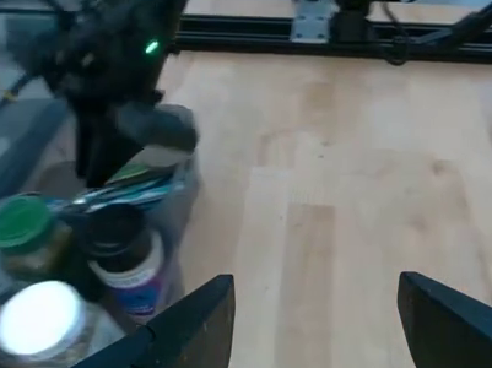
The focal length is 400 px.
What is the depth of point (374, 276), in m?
0.366
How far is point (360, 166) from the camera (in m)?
0.449
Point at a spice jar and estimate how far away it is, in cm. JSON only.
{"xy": [54, 328], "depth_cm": 22.3}
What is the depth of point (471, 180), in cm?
43.4
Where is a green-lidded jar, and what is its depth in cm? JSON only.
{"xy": [26, 234], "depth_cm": 26.3}
